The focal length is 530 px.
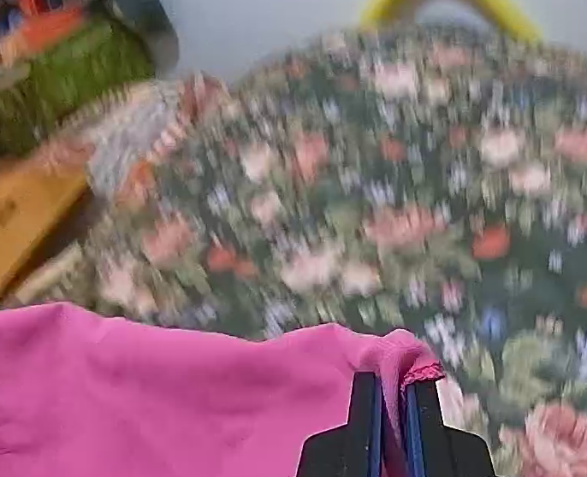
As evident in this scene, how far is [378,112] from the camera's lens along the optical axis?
0.55 metres

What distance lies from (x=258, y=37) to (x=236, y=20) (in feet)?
0.30

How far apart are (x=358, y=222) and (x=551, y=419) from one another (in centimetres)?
23.9

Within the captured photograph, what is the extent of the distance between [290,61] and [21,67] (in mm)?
1171

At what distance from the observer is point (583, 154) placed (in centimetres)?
39.6

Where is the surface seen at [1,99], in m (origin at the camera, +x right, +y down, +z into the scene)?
(-1.008, -0.470, 1.557)

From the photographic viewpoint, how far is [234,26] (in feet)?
5.22

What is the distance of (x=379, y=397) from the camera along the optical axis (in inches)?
4.24

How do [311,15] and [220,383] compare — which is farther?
[311,15]

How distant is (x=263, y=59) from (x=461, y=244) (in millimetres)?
1407

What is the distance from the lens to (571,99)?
0.46 metres

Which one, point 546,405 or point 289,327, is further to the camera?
point 289,327

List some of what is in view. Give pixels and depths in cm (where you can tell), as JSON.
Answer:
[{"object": "dark floral cover", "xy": [487, 226], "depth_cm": 37.9}, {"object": "pants", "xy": [127, 440]}]

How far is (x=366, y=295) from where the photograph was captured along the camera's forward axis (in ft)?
1.15

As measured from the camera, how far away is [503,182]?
1.350ft

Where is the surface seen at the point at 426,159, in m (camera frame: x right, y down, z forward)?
(0.125, -0.076, 0.486)

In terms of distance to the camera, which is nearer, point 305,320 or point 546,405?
point 546,405

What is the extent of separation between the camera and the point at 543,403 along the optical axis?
0.853 feet
